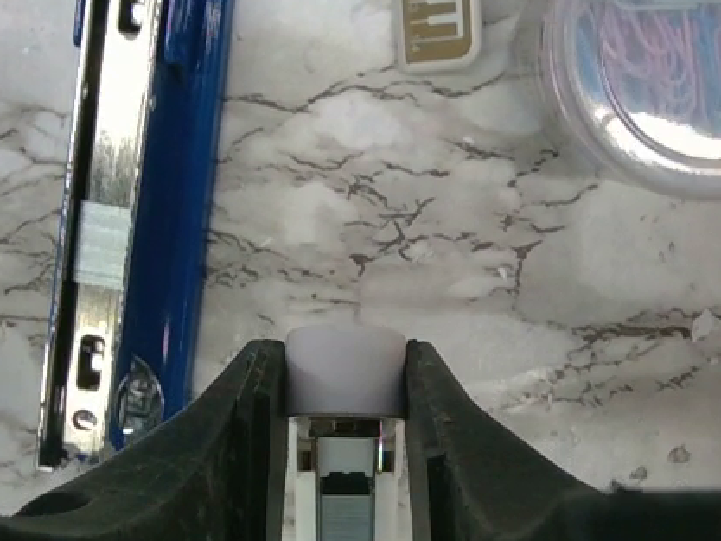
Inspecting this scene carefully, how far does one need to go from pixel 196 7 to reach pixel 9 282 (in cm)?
8.8

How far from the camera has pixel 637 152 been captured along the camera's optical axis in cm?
14.0

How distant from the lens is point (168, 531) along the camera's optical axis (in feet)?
0.21

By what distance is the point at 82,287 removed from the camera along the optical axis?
0.17 m

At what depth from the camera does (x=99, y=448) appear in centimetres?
17.3

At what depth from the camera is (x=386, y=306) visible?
19.7cm

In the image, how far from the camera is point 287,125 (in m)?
0.19

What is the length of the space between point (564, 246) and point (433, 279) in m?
0.04

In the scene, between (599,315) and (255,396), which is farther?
(599,315)

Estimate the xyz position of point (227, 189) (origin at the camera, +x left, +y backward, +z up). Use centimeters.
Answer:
(3.4, -19.1, 2.1)

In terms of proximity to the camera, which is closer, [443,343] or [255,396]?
[255,396]

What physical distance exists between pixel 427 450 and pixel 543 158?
0.12 m

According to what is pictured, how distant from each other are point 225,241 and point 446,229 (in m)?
0.06

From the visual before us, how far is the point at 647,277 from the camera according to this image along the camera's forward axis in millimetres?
195

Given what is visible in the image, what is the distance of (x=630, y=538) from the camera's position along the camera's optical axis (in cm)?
3.3

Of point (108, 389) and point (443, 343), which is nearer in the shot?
point (108, 389)

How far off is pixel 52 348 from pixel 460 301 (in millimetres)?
100

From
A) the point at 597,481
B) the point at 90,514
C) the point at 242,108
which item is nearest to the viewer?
the point at 90,514

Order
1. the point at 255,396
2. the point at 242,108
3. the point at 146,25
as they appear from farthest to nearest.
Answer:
1. the point at 242,108
2. the point at 146,25
3. the point at 255,396

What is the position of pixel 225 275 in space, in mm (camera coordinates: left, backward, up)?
(35, -196, -1)

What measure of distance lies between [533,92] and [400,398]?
94 mm

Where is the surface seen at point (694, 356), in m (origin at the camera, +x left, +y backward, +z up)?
(-0.089, -0.199, -0.023)

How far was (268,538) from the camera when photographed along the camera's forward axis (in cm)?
11.4
